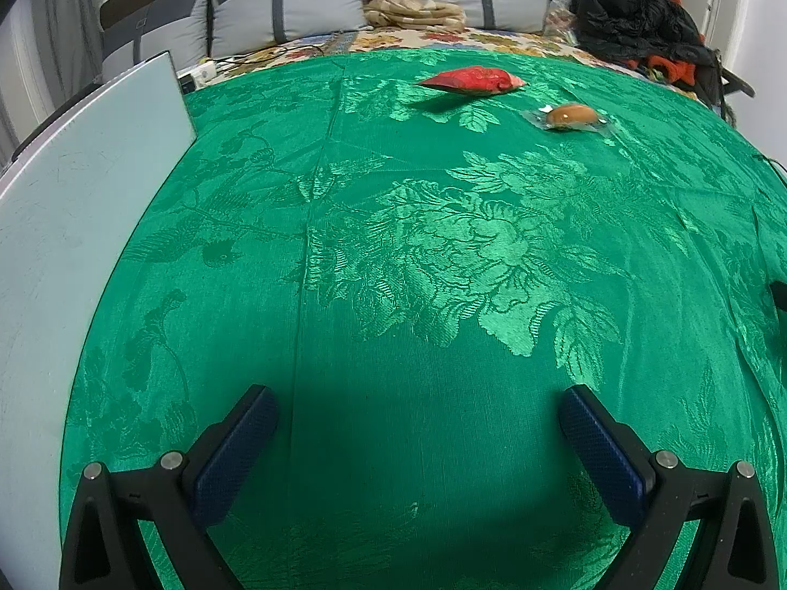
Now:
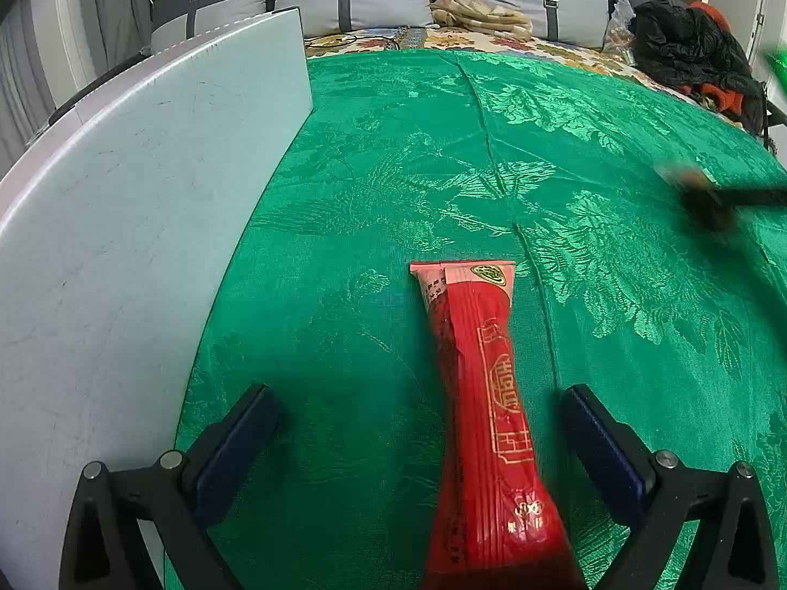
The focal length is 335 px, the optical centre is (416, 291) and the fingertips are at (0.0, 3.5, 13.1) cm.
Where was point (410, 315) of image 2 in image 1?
[195, 326]
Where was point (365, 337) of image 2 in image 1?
[163, 347]
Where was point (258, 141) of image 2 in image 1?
[126, 185]
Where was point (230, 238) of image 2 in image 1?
[104, 271]
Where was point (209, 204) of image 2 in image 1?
[79, 248]
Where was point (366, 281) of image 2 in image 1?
[173, 299]
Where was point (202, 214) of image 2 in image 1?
[74, 256]
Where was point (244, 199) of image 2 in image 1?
[114, 237]
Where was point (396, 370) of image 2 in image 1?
[176, 374]
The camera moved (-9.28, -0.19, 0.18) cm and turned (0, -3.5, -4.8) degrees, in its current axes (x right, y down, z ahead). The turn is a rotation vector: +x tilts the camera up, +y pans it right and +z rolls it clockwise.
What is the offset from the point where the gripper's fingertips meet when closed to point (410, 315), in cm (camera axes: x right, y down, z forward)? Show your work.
In image 1: (195, 326)
Lens distortion: too large to triangulate
Estimated depth ~ 13.3 cm
Right of the camera = (x - centre x) * depth / focal length = (410 - 416) * 13.3 / 335 = -0.2 cm
Down from the camera = (y - centre y) * depth / focal length = (315 - 291) * 13.3 / 335 = 1.0 cm
From the fingertips = (right, down, depth) - fingertips = (-0.2, 1.0, 13.3) - (0.0, 3.5, 13.1) = (-0.2, -2.5, 0.2) cm
Between the fingers? no
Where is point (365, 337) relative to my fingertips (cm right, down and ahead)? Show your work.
In image 1: (163, 347)
Lens distortion: too large to triangulate
Estimated depth ~ 12.7 cm
Right of the camera = (x - centre x) * depth / focal length = (365 - 416) * 12.7 / 335 = -1.9 cm
Down from the camera = (y - centre y) * depth / focal length = (337 - 291) * 12.7 / 335 = 1.7 cm
From the fingertips = (right, down, depth) - fingertips = (-1.9, 1.7, 12.7) - (0.0, 3.5, 13.1) = (-1.9, -1.8, -0.4) cm
Between the fingers? maybe
